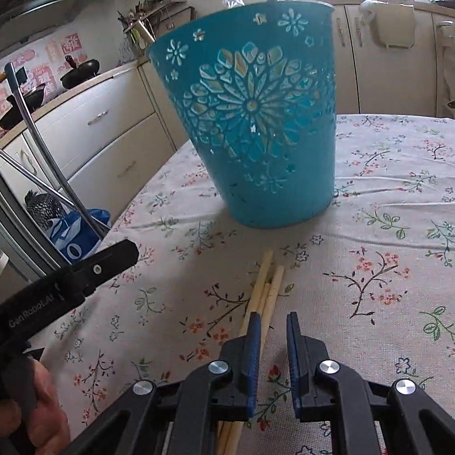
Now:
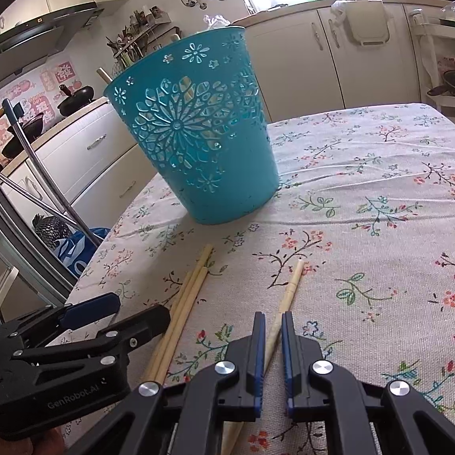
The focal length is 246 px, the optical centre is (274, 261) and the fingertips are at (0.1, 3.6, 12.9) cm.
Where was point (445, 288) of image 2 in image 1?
out of view
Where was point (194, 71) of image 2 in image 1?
[288, 44]
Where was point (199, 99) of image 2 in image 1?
[287, 79]
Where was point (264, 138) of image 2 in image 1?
[334, 139]
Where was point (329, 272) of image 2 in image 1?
[413, 303]
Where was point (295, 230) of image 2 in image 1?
[367, 250]
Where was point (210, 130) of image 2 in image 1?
[290, 120]
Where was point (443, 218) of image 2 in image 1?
out of view
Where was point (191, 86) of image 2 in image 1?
[282, 61]
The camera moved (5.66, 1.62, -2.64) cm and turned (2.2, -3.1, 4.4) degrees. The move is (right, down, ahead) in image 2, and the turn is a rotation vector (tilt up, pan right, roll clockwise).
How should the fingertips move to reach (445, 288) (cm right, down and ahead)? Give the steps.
Same point in image 1: out of view, so can't triangulate
Estimated depth ≈ 11.1 cm
Right of the camera ≈ 9.5 cm
Down from the camera ≈ 1.5 cm
Offset = (right, down, depth) - fingertips = (9.5, 1.5, 11.1) - (0.1, 3.6, 12.9) = (9.4, -2.1, -1.8) cm
Between the fingers? no
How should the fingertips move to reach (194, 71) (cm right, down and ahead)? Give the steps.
Same point in image 1: (288, 44)
Lens distortion: too large to triangulate
Estimated depth ≈ 12.1 cm
Right of the camera ≈ -5.3 cm
Down from the camera ≈ -12.7 cm
Offset = (right, down, depth) - fingertips = (-5.3, -12.7, 12.1) - (0.1, 3.6, 12.9) = (-5.4, -16.3, -0.8) cm
Between the fingers? no
